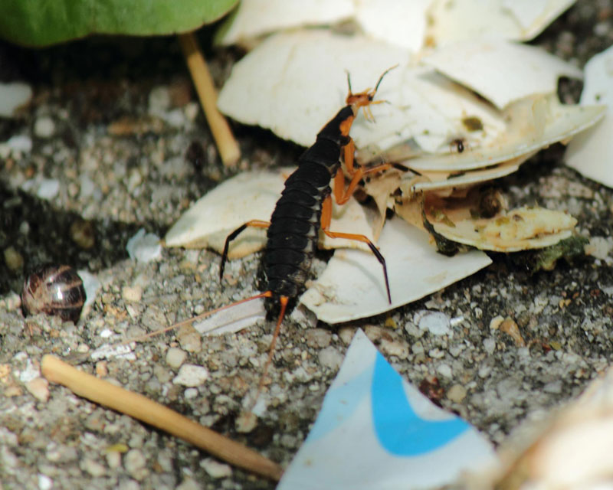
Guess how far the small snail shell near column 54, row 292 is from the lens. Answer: 2.9 in.
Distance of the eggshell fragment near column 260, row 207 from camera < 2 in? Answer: No.
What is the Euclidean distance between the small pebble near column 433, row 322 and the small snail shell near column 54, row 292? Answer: 1.1 in.
